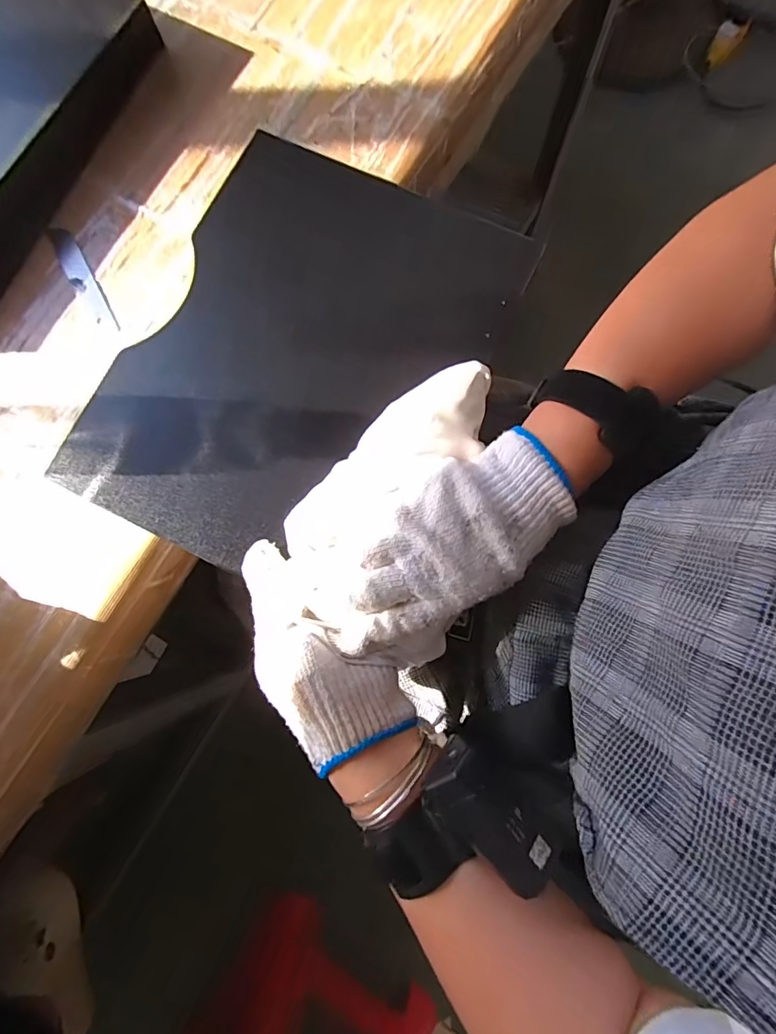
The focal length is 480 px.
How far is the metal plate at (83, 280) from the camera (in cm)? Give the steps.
Endpoints: (54, 227), (109, 331)
Actual size ~ 8.8 cm
Size in the image = sqrt((109 - 54)**2 + (331 - 227)**2) = 118 px
Distance from the camera = focal length * actual size / size in the image = 480 * 8.8 / 118 = 35.8 cm
